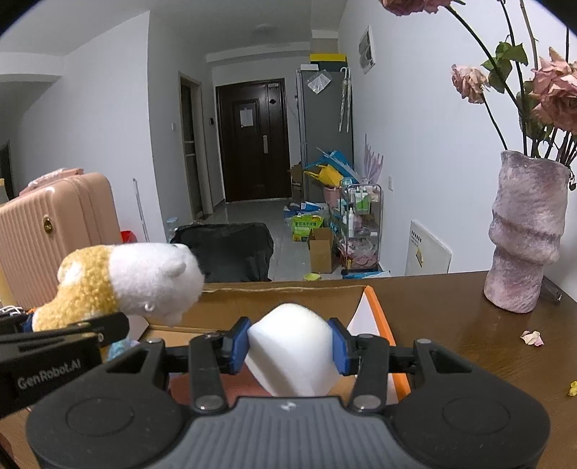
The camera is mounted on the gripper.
Depth of the point at 73,147 from the viewer? Measure in feet. No need to be exact. Don't use digits.
seven feet
So how far away from us is the point at 430,197 in this picture? Measure in feet. No need to be exact. Don't use digits.
four feet
How much distance separates the camera from the point at 245,55? Measure in feet. No need to be exact. Don't use digits.
eleven feet
